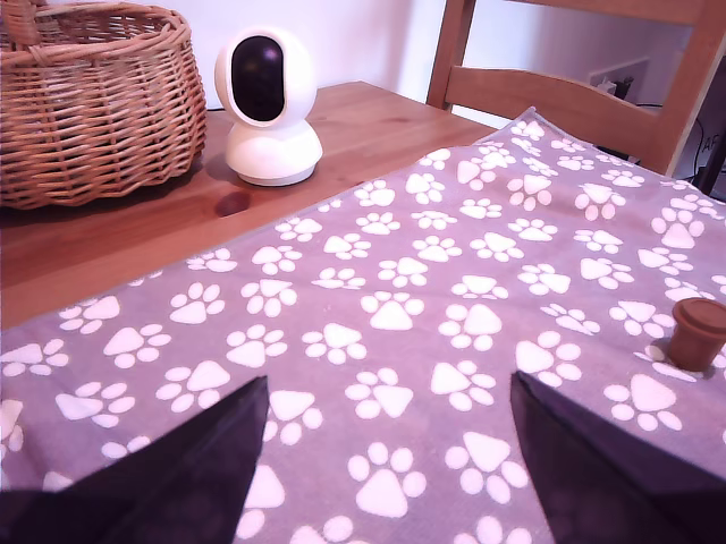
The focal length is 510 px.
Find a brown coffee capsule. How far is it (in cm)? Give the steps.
Pixel: (699, 334)
Endpoints: (693, 371), (702, 298)
Size in pixels = sqrt((702 - 693)**2 + (371 - 298)**2) = 74 px
True size ~ 3.7 cm
Depth = focal length * true size / size in pixels = 510 * 3.7 / 74 = 25.5 cm
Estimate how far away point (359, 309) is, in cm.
29.3
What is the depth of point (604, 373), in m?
0.256
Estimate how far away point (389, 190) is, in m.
0.409
